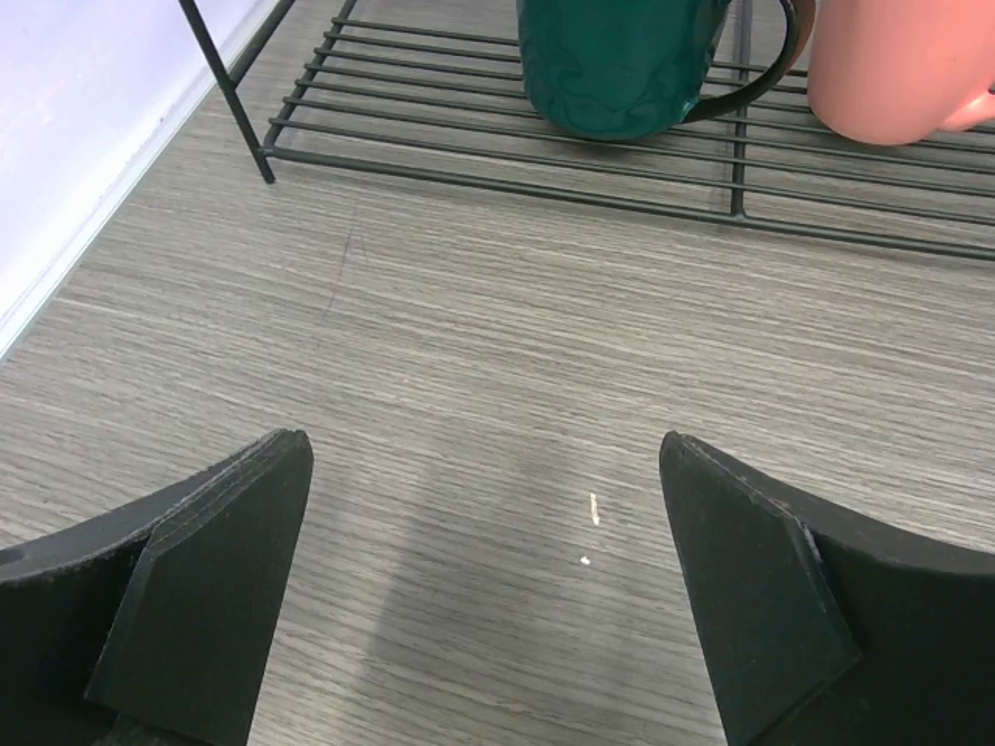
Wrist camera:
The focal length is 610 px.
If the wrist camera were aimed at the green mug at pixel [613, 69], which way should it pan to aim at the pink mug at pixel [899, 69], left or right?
right
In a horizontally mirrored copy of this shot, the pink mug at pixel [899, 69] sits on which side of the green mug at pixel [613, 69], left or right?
left
